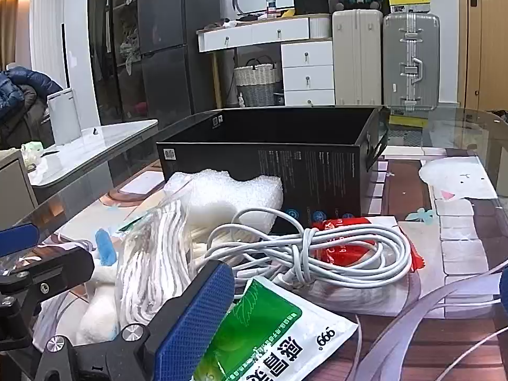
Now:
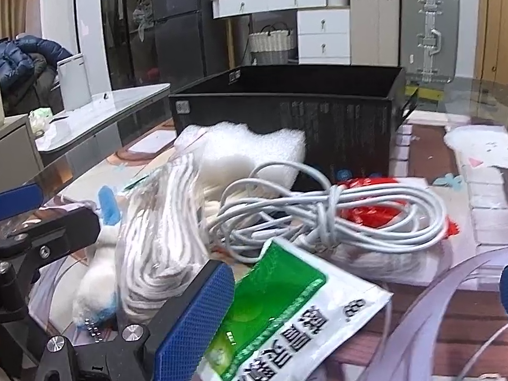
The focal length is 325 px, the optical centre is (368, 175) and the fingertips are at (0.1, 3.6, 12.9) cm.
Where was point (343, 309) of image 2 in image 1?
[316, 339]
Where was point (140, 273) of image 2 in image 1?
[137, 309]
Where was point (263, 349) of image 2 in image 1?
[247, 374]
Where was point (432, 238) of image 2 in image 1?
[398, 273]
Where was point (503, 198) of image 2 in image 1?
[473, 229]
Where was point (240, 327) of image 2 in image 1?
[227, 355]
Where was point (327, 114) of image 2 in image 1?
[301, 161]
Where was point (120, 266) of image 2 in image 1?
[119, 304]
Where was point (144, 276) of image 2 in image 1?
[141, 312]
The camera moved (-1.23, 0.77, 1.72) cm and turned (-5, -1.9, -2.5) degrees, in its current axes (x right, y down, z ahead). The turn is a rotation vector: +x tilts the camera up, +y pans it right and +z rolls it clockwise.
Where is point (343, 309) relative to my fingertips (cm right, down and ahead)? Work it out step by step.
In image 1: (316, 339)
Lens distortion: too large to triangulate
Depth ≈ 12.3 cm
Right of the camera ≈ -1.0 cm
Down from the camera ≈ 5.4 cm
Offset = (right, down, depth) - fingertips = (-1.0, 5.4, 12.3) - (0.1, 3.6, 12.9) = (-1.1, 1.8, -0.6) cm
Would the fingertips close on that exact spot? maybe
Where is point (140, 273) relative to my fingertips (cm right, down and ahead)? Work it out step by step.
In image 1: (137, 309)
Lens distortion: too large to triangulate
Depth ≈ 11.7 cm
Right of the camera ≈ -10.5 cm
Down from the camera ≈ 4.5 cm
Offset = (right, down, depth) - fingertips = (-10.5, 4.5, 11.7) - (0.1, 3.6, 12.9) = (-10.6, 0.9, -1.2) cm
Would the fingertips close on that exact spot? no
